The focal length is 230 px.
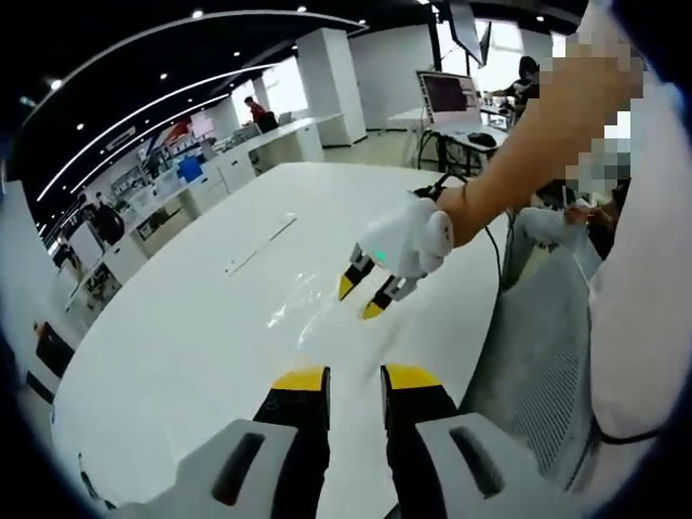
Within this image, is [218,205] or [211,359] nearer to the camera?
[211,359]

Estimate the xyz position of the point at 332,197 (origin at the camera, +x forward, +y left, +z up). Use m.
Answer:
(0.744, 0.066, 0.208)

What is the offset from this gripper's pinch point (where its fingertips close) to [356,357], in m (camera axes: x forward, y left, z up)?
(0.206, -0.009, -0.100)

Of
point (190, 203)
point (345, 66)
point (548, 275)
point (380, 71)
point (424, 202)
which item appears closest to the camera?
point (424, 202)

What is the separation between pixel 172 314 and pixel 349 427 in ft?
1.746

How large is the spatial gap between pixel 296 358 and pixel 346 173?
0.754 metres

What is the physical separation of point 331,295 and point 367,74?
16.833 ft

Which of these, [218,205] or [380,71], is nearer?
[218,205]

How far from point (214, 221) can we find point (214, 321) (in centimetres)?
57.2

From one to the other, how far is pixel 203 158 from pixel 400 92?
13.319 ft

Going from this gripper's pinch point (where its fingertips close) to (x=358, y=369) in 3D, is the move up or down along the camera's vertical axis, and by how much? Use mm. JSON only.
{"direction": "down", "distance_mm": 113}

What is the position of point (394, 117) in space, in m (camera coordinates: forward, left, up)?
(2.039, -0.437, 1.491)

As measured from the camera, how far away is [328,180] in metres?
0.874

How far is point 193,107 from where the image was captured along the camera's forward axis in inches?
171.71

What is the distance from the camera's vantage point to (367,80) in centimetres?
375.5

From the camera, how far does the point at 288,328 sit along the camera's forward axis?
39.1 cm

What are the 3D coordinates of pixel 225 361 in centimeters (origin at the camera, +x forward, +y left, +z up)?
(35.0, 23.8, -19.1)

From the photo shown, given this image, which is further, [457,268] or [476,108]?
[476,108]

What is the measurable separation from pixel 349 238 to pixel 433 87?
2.237ft

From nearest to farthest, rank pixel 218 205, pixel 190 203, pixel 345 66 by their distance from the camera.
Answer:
pixel 218 205 → pixel 190 203 → pixel 345 66

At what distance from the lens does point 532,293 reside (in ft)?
0.877

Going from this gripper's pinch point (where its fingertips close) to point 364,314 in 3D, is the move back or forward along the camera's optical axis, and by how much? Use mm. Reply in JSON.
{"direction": "forward", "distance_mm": 188}

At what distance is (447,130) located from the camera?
0.683 metres

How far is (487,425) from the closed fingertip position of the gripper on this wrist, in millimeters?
89

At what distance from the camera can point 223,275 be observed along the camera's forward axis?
544mm

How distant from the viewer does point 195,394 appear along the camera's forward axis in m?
0.297

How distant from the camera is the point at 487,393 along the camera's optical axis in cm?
23.8
